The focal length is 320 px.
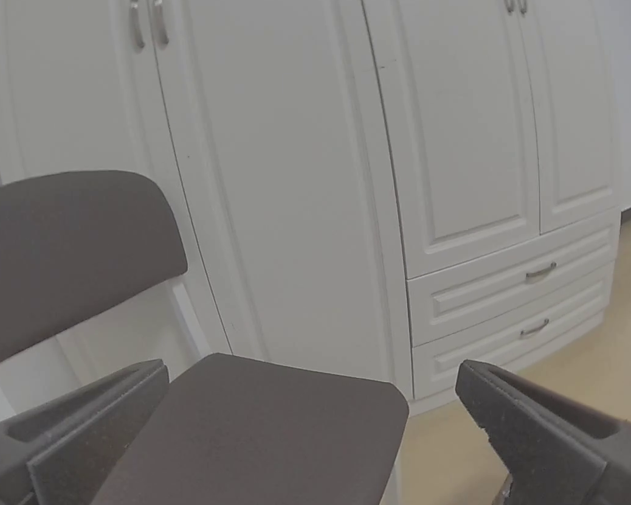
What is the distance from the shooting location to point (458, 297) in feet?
2.358

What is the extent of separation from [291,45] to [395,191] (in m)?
0.343

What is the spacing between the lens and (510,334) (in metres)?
0.798

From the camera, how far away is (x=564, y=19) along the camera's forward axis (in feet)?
1.793

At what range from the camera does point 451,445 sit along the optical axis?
28.32 inches

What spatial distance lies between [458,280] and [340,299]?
11.23 inches

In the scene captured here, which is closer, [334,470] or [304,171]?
[334,470]

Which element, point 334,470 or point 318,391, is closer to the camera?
point 334,470

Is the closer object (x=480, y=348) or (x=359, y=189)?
(x=359, y=189)

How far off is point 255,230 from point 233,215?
0.050 metres

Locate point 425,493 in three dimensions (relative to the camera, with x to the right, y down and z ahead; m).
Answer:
(0.248, 0.560, 0.615)

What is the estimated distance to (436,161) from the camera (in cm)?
60.6

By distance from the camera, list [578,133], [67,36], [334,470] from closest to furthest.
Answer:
[334,470], [67,36], [578,133]

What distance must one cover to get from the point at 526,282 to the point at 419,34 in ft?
2.188

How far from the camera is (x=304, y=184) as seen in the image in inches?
22.69

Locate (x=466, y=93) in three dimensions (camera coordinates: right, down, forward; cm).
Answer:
(32.2, -32.7, 57.2)

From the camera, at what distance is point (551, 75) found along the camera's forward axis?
0.589 m

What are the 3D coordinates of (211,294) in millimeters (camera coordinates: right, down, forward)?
(-207, 87, 614)

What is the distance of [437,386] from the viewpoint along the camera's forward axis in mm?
802

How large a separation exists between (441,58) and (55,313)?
0.786 meters

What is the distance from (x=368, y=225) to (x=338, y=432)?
388 millimetres

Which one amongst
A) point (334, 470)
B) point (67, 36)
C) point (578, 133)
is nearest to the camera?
point (334, 470)

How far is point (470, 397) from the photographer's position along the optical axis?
0.089m
